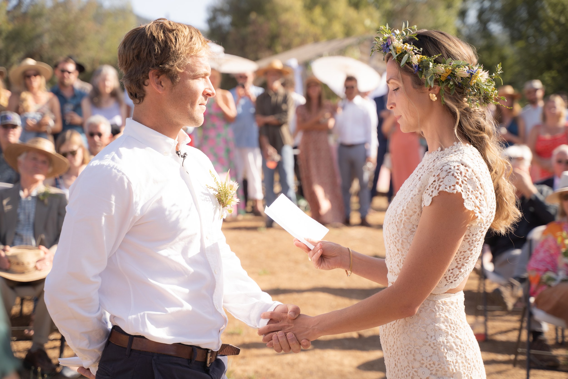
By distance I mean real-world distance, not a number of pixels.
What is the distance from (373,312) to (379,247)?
21.5 feet

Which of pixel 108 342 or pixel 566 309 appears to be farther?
pixel 566 309

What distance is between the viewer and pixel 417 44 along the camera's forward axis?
2293 millimetres

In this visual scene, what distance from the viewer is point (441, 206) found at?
200 centimetres

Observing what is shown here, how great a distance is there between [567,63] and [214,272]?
21.0 metres

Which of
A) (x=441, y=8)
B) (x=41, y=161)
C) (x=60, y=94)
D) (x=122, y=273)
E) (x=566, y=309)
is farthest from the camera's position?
(x=441, y=8)

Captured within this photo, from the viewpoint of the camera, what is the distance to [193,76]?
7.20 ft

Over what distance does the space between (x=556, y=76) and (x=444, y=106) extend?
787 inches

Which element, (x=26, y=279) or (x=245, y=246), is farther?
(x=245, y=246)

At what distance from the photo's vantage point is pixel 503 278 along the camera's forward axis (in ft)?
18.5

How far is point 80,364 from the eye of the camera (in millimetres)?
2141

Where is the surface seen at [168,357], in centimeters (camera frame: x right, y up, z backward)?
(-47, -68, -203)

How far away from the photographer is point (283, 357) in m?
4.92

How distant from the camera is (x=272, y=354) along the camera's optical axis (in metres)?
4.96

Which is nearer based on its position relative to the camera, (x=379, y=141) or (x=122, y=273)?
(x=122, y=273)

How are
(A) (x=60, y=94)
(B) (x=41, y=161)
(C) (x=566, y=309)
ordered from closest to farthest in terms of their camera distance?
(C) (x=566, y=309)
(B) (x=41, y=161)
(A) (x=60, y=94)

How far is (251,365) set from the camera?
184 inches

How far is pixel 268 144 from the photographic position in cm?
960

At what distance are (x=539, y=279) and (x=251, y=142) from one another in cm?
663

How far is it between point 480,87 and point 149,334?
5.75ft

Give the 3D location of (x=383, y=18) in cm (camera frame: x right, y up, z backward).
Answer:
(795, 1366, -3984)

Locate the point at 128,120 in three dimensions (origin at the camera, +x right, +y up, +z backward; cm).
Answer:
(-69, 30, -220)

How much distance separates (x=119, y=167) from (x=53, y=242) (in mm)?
3506
